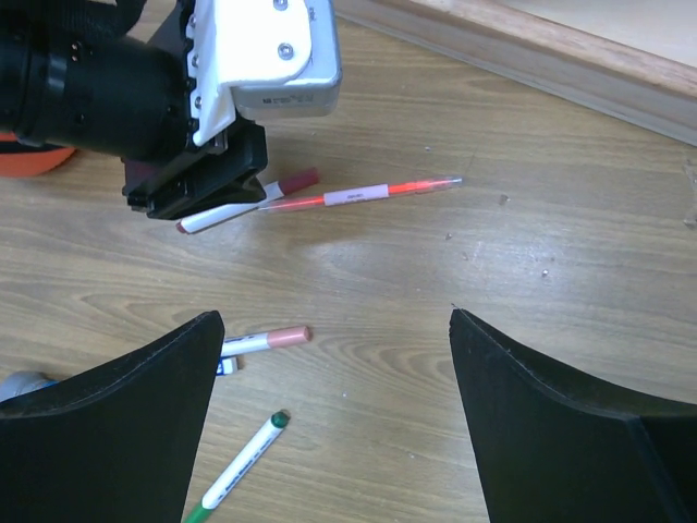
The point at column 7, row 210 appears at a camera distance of 39.2 cm.
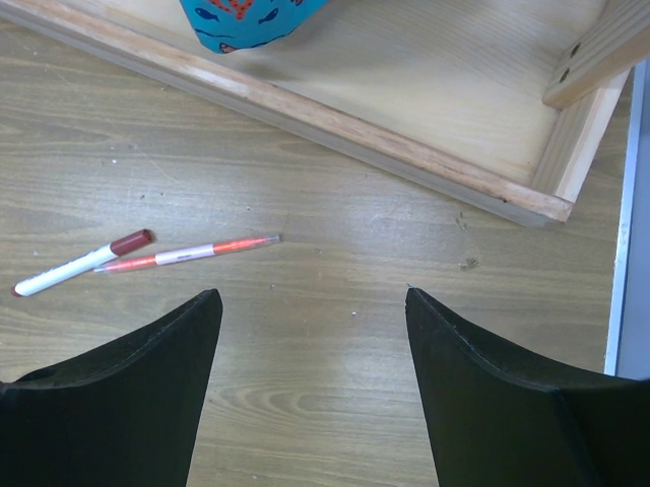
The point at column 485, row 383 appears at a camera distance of 7.4 cm.
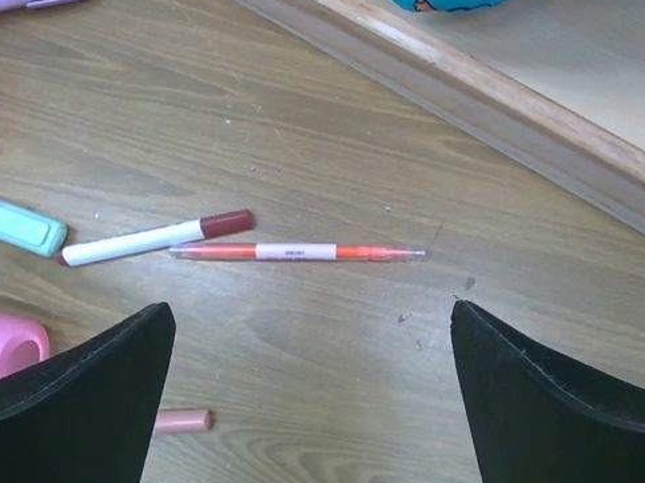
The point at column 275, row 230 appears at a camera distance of 33.0 cm.
